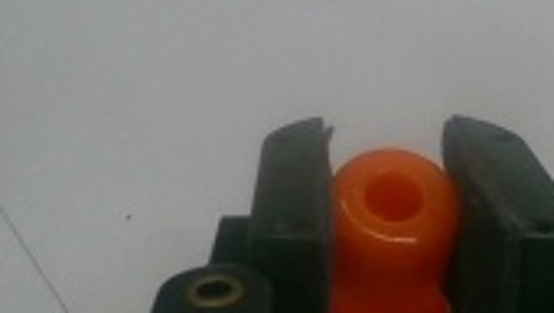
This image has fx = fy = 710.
measured depth of the spot at pixel (167, 1) = 212 millimeters
distance from camera to the spot at pixel (180, 1) = 211 millimeters
distance between the spot at pixel (171, 151) and the spot at pixel (167, 1) = 58 millimeters
the spot at pixel (180, 1) ↔ the spot at pixel (454, 268) distance = 143 millimeters
depth to the spot at pixel (500, 148) = 92 millimeters
the spot at pixel (523, 291) ↔ the spot at pixel (187, 60) distance = 137 millimeters
estimated depth of the spot at pixel (454, 268) = 91 millimeters
